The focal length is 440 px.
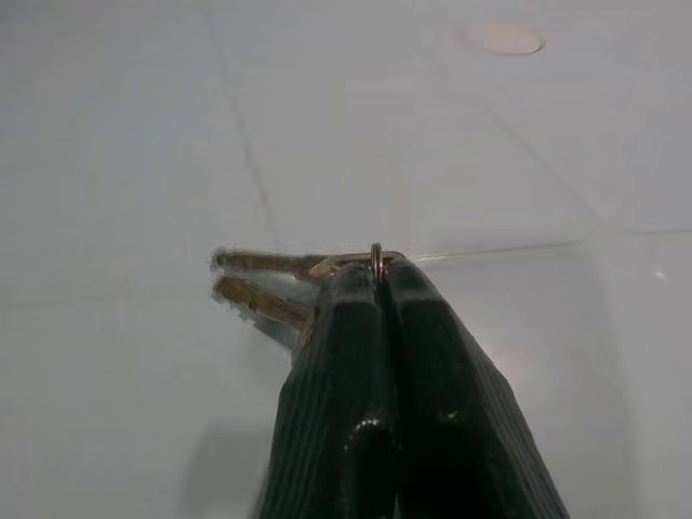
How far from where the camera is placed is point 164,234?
0.14m

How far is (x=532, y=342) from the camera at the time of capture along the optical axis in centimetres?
12.0

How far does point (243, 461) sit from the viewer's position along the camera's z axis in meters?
0.10

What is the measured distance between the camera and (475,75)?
0.23 m

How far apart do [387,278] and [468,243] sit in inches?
2.22

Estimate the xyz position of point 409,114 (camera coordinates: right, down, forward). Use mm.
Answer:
(29, -64, 199)

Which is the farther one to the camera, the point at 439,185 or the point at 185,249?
the point at 439,185

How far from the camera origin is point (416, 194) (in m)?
0.16

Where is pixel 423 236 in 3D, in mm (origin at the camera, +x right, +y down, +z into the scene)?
(26, -6, 145)

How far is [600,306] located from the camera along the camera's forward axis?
13.0 centimetres

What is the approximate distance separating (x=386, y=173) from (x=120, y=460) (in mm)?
123

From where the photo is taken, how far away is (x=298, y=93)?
0.676ft

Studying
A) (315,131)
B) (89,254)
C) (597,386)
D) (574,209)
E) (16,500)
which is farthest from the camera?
(315,131)

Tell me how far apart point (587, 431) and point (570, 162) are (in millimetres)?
116

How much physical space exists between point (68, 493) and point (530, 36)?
1.017ft

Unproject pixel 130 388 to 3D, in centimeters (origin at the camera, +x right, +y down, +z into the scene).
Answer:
(-5.2, 3.2, 10.5)

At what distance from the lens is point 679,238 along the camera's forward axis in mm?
153

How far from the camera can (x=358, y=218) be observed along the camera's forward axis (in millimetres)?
149

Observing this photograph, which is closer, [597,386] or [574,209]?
[597,386]

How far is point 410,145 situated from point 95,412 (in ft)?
0.47

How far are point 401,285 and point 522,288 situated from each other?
63 mm

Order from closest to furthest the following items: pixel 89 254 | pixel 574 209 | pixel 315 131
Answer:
pixel 89 254 → pixel 574 209 → pixel 315 131
